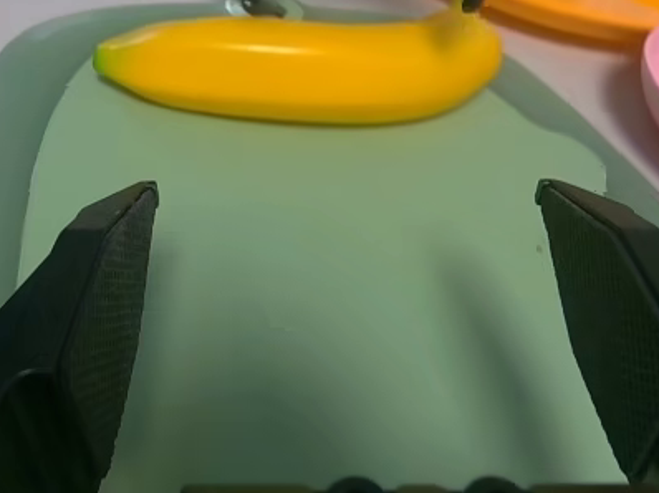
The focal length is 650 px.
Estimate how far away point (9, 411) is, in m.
0.075
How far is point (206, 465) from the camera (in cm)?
12.3
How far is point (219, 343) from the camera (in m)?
0.144
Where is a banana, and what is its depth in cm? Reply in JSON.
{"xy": [242, 67], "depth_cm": 20.8}
